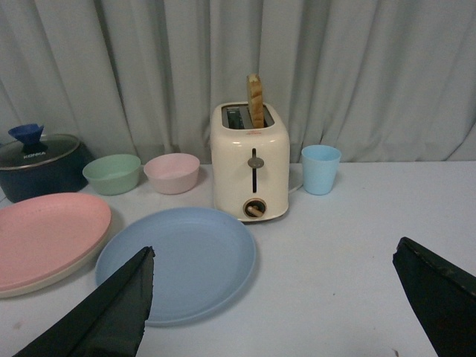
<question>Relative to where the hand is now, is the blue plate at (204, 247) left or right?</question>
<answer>left</answer>
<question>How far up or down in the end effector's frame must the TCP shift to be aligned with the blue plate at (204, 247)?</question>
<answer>down 259 mm</answer>
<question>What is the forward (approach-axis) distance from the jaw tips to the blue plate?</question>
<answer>284 mm</answer>
